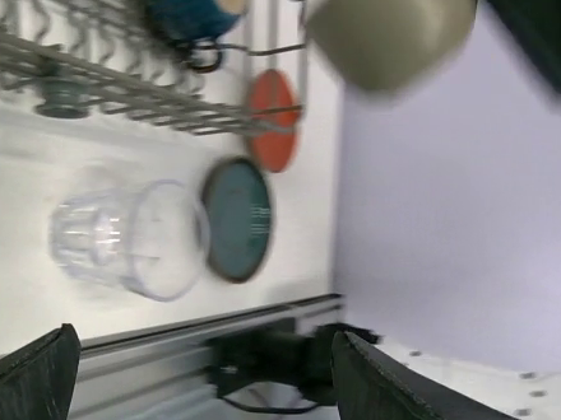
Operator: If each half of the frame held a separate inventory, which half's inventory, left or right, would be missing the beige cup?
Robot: left
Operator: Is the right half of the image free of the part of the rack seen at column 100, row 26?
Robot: yes
